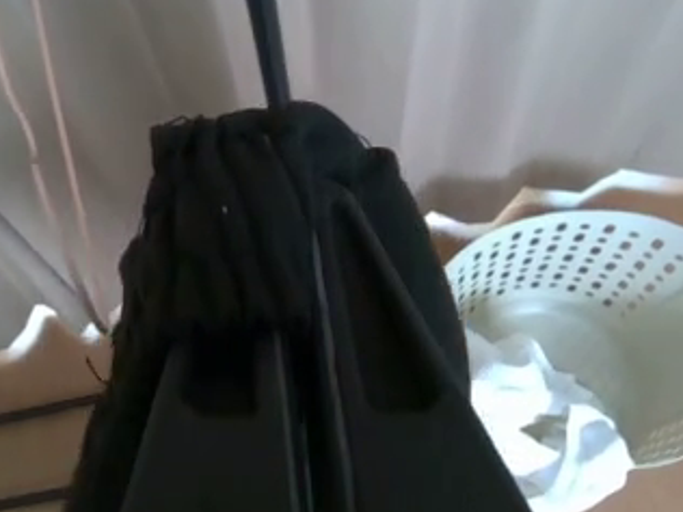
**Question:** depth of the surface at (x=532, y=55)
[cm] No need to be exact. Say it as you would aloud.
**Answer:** one hundred four centimetres

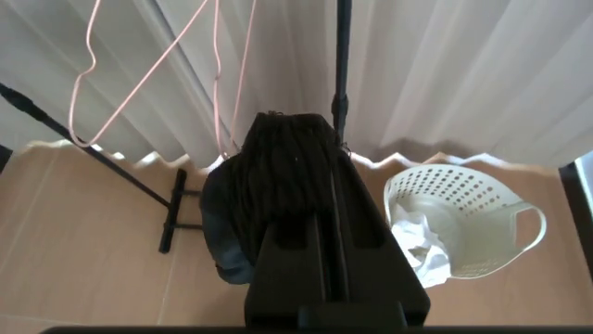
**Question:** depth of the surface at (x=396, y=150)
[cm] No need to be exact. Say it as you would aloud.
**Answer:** one hundred thirty-six centimetres

